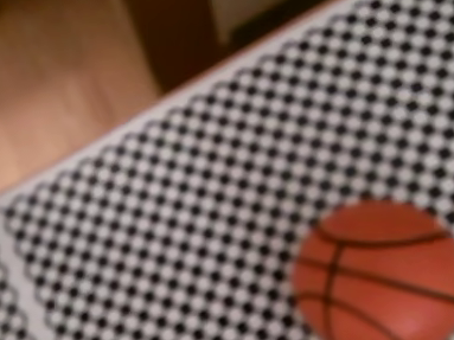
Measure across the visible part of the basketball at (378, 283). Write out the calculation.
Actual size ≈ 5.5 cm
Edge pixels: (323, 339), (438, 224)
Size in pixels = √((438 - 323)² + (339 - 224)²) = 163 px
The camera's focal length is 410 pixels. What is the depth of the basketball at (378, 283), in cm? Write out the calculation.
Distance from the camera = focal length × actual size / size in pixels = 410 × 5.5 / 163 = 13.8 cm
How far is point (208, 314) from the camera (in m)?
0.202
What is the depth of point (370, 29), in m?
0.204
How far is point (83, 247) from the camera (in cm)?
21.0
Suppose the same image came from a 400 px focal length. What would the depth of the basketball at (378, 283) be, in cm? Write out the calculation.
Distance from the camera = focal length × actual size / size in pixels = 400 × 5.5 / 163 = 13.5 cm
